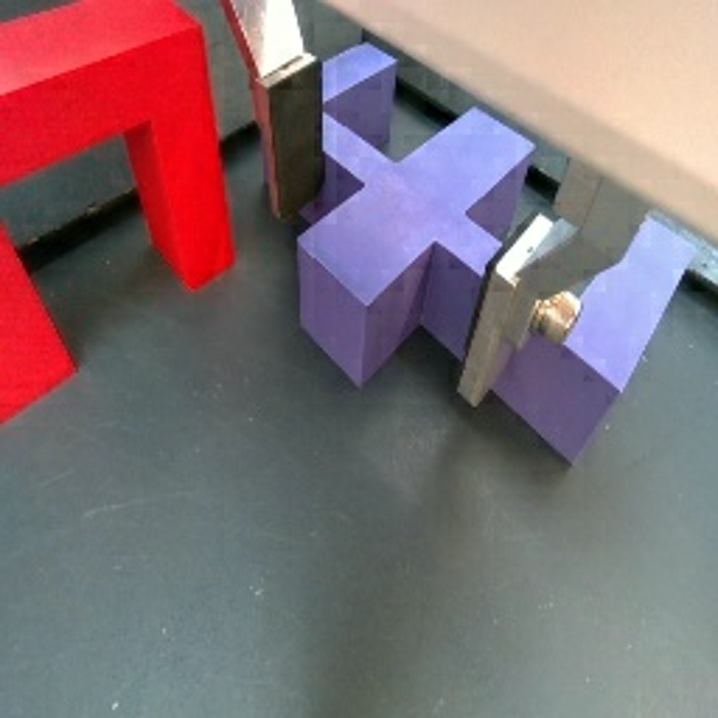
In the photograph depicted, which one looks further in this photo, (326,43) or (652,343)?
(326,43)

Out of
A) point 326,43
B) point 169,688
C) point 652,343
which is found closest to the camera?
point 169,688

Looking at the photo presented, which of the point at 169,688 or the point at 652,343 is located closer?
the point at 169,688

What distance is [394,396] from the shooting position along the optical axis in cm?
14.7

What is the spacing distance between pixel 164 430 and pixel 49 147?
6.5cm

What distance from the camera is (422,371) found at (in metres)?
0.15

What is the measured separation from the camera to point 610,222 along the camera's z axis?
0.295 ft

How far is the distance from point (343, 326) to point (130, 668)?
8.8 centimetres

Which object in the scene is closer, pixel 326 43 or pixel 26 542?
pixel 26 542

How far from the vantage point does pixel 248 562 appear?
0.12 metres

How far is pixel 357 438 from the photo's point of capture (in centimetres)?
13.9

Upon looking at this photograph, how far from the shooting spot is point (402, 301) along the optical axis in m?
0.14

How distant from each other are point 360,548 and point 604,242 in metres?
0.08

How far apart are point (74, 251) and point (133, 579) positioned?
0.354 feet

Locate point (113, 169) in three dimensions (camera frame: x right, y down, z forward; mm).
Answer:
(-96, -58, 176)

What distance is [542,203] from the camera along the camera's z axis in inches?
8.09

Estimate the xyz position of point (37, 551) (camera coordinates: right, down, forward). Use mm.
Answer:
(-83, 38, 116)

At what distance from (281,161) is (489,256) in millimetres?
78

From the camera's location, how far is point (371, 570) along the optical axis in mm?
119

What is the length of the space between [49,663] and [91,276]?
0.339 feet

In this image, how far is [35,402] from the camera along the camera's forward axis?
0.451 ft

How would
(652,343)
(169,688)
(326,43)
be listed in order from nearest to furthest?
(169,688), (652,343), (326,43)

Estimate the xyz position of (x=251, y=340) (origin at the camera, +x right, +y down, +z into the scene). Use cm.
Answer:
(-3.5, -0.6, 15.5)
